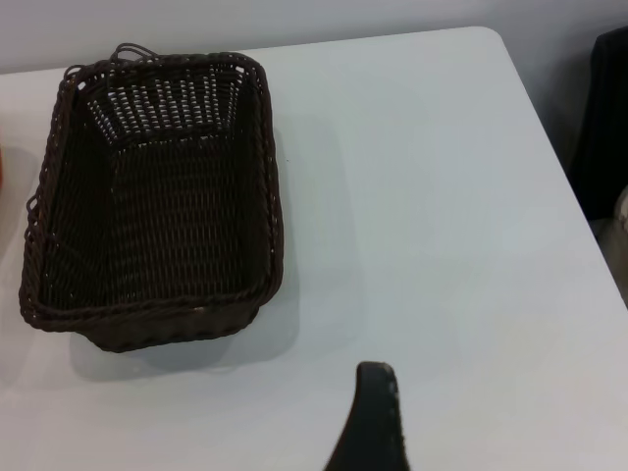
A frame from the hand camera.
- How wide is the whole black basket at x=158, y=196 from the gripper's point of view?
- ~20.1 centimetres
